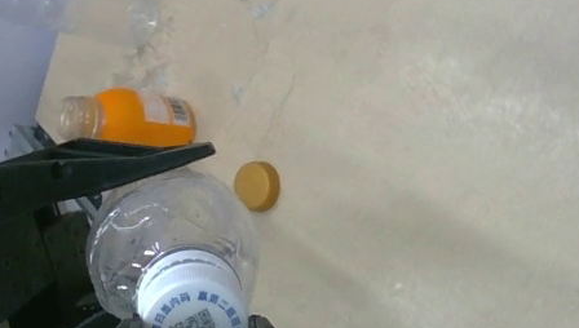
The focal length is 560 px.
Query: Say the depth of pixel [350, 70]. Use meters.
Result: 0.41 meters
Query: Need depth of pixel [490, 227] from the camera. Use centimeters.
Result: 34 centimeters
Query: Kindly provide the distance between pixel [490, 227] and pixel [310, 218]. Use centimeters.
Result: 13 centimeters
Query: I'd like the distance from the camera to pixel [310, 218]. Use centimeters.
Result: 42 centimeters
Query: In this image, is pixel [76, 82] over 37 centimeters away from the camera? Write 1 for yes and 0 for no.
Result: 1
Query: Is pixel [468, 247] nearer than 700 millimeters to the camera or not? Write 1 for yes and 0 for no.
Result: 1
